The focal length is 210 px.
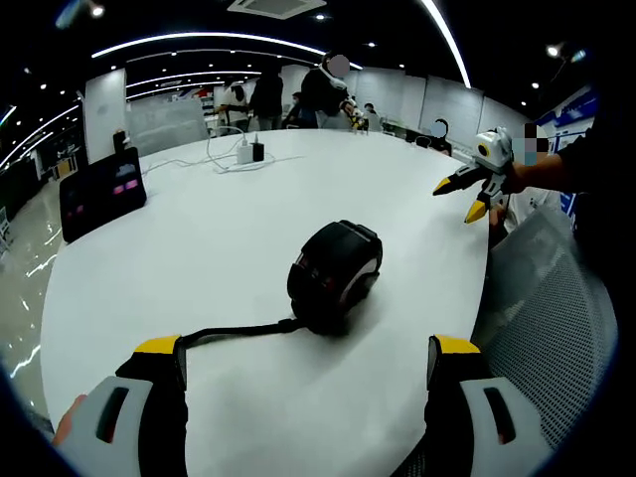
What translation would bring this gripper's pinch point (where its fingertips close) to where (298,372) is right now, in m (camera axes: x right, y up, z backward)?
(-0.015, -0.049, -0.034)

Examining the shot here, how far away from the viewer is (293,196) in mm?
410

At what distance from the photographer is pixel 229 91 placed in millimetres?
2212

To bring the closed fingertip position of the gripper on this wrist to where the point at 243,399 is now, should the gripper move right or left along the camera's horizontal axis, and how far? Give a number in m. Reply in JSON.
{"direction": "left", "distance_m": 0.056}

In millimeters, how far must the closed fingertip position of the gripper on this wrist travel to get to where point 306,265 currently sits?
54

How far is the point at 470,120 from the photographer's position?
141.43 inches

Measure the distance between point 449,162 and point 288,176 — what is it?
1262 millimetres

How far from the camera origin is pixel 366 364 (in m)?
0.160

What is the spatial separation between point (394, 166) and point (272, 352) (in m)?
0.755

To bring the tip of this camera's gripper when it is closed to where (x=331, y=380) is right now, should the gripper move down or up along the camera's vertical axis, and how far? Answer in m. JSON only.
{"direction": "down", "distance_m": 0.056}

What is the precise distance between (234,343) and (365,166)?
0.646m

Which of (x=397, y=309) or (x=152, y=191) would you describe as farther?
(x=152, y=191)

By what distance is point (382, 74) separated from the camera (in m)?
4.673

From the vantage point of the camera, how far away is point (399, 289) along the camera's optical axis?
9.25 inches

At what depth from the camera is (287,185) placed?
45.4 cm

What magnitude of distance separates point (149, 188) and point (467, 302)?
70.3cm

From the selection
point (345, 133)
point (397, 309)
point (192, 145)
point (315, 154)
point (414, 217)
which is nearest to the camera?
point (397, 309)

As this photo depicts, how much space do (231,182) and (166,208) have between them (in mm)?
165

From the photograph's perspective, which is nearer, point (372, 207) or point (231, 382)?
point (231, 382)

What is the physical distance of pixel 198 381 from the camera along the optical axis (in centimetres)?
12.6

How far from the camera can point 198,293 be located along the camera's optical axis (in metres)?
0.202

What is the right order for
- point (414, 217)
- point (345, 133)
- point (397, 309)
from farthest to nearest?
point (345, 133)
point (414, 217)
point (397, 309)

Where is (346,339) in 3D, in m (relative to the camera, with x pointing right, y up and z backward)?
(0.031, -0.091, -0.180)

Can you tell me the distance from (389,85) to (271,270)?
696.3cm

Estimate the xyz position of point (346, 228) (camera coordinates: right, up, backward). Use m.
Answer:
(0.026, 0.011, -0.158)

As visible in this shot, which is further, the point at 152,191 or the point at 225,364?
the point at 152,191

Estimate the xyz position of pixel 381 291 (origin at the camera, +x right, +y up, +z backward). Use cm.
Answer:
(8.0, -5.8, -23.1)
